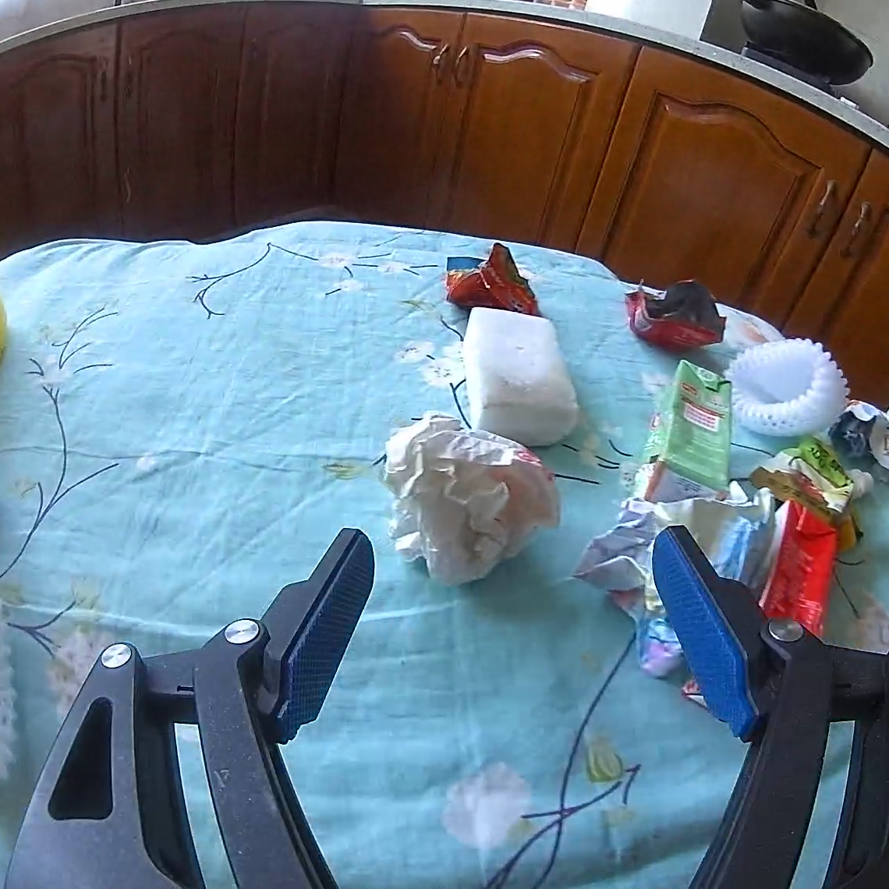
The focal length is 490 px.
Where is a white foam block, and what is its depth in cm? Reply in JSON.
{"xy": [521, 394], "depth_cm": 26.0}
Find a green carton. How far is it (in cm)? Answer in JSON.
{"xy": [690, 429], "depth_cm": 24.3}
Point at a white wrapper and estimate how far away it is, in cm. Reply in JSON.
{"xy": [469, 493], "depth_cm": 18.1}
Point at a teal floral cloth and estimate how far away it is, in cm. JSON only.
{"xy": [183, 419], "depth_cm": 22.6}
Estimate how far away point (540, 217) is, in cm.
104.1
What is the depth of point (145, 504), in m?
0.185
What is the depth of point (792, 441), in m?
0.319
